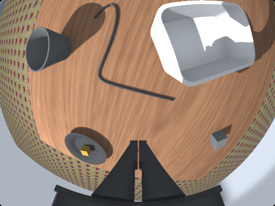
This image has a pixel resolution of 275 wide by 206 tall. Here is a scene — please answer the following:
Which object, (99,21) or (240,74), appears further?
(240,74)

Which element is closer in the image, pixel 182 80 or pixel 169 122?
pixel 182 80

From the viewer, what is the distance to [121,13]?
5.67 inches

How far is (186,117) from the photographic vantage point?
0.746 ft

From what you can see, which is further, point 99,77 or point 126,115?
point 126,115

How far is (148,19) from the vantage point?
5.83 inches

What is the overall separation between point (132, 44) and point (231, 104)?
28.7 cm

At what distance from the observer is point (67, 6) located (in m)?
0.13

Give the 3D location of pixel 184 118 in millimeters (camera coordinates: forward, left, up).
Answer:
(229, -109, -37)

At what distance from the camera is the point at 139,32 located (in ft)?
0.53

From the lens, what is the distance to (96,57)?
0.18 meters

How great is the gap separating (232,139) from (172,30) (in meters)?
0.41

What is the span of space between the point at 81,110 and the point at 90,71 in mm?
99

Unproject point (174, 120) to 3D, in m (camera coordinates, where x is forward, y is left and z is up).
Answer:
(0.231, -0.086, -0.040)

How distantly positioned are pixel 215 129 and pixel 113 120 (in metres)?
0.28

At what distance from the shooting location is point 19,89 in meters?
1.16

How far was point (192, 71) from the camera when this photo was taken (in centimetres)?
15.5
